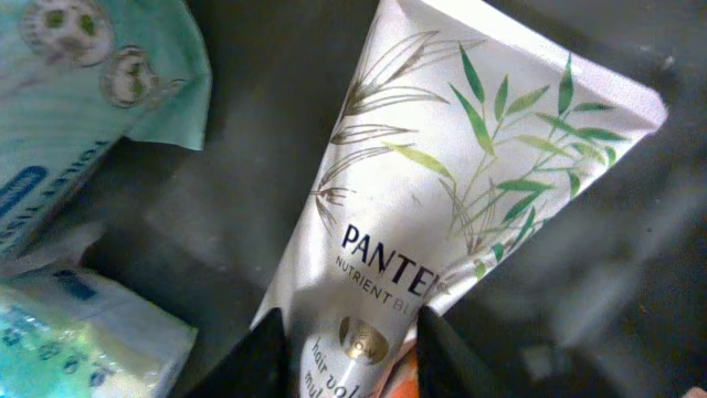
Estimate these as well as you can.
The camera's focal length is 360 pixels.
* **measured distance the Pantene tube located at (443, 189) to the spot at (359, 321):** 3.9 cm.
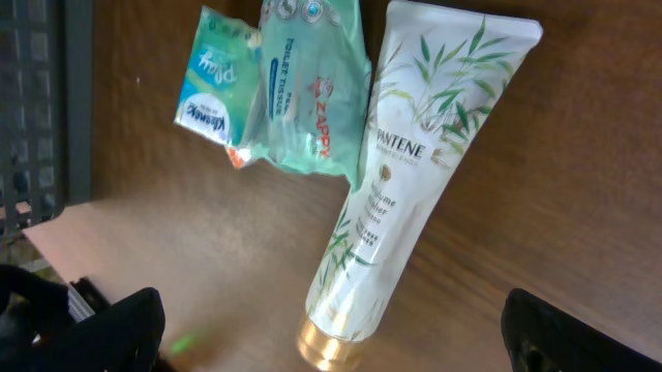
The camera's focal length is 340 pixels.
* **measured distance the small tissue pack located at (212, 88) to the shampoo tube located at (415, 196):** 13.9 cm.
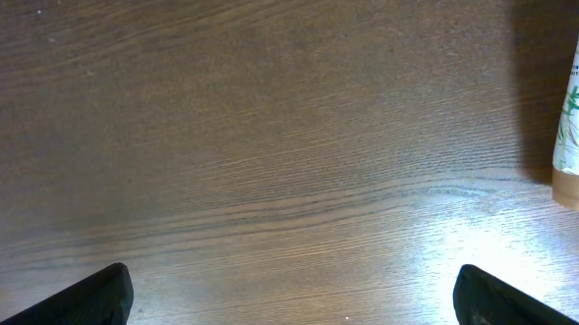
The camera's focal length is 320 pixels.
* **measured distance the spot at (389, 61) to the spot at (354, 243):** 15.0 cm.
